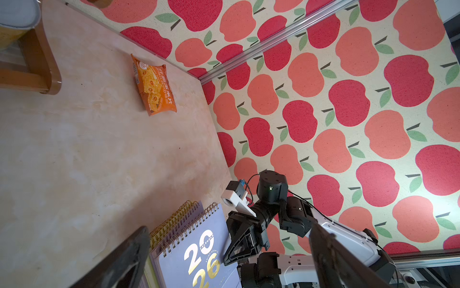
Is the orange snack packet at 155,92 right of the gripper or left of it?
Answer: I'd say left.
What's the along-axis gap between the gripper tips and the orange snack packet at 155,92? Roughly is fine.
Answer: 14 in or so.
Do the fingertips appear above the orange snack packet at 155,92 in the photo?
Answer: No.
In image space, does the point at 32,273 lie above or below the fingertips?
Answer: The point at 32,273 appears below the fingertips in the camera image.
